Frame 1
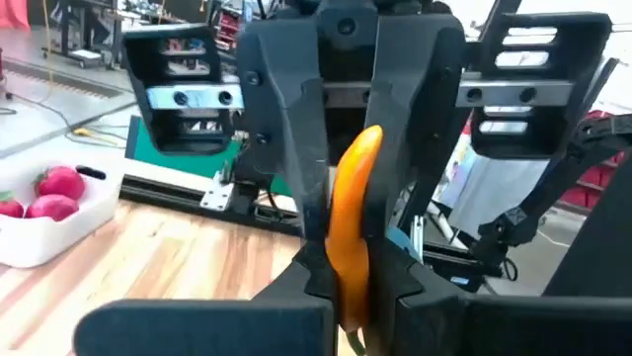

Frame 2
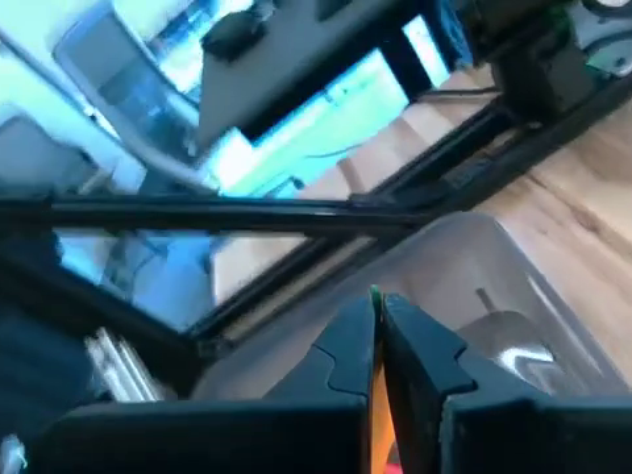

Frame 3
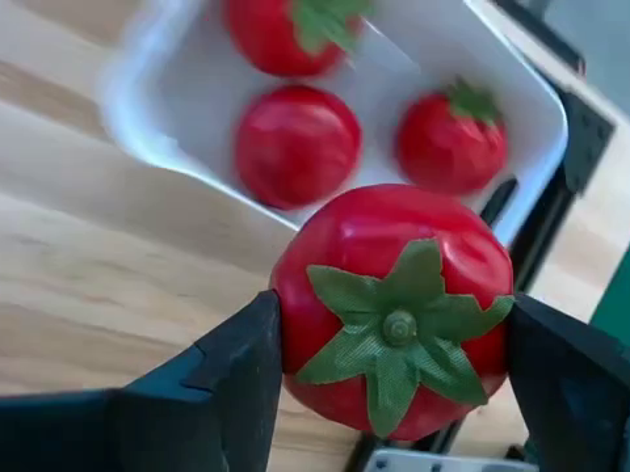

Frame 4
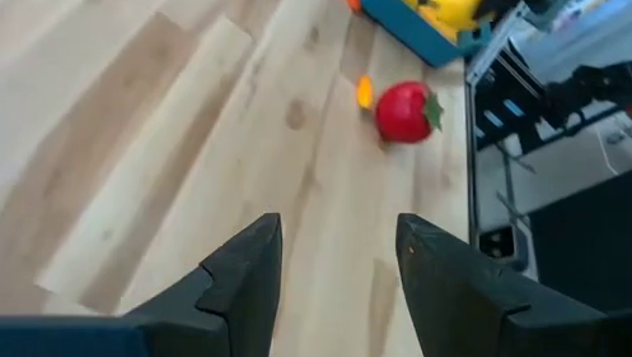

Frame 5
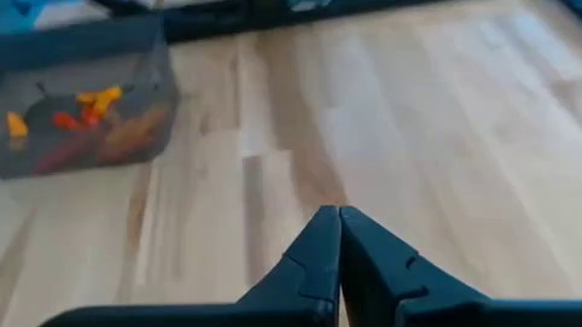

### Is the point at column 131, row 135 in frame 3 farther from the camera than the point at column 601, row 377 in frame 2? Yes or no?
yes

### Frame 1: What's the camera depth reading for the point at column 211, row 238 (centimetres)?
59.6 cm

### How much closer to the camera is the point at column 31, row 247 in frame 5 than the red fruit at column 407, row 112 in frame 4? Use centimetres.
8.4 cm

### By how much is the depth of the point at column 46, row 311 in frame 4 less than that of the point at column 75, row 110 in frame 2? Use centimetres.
245.1 cm

